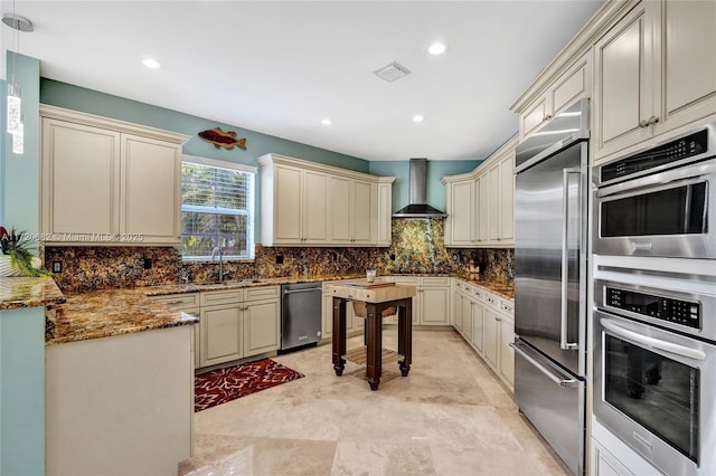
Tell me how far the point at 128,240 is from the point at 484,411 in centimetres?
354

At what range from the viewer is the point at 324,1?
2.07m

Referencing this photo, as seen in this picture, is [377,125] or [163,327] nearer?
[163,327]

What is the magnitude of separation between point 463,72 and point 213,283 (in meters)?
3.41

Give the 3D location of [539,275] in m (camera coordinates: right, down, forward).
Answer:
(1.23, 0.25, 2.34)

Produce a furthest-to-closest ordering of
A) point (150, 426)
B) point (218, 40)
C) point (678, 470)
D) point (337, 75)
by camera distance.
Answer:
1. point (337, 75)
2. point (218, 40)
3. point (150, 426)
4. point (678, 470)

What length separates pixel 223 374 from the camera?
11.8 ft

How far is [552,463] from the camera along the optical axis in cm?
216

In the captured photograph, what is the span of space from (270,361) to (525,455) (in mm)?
2745

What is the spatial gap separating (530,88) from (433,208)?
3.15 metres

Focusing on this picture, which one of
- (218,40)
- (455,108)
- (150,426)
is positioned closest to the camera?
(150,426)

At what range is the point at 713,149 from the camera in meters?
1.19

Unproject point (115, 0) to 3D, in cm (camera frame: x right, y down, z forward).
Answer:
(-147, -145, 210)

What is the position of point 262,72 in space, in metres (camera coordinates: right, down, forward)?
(-0.82, -1.42, 2.95)

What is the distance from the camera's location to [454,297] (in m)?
5.29

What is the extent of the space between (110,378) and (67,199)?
6.58ft

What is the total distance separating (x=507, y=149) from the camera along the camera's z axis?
12.5ft

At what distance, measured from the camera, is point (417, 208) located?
5.55 meters

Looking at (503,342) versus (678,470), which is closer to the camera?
(678,470)

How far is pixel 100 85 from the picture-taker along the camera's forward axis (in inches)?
127

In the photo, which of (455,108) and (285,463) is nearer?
(285,463)

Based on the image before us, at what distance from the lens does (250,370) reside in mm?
3709

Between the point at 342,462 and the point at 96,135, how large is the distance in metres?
3.37
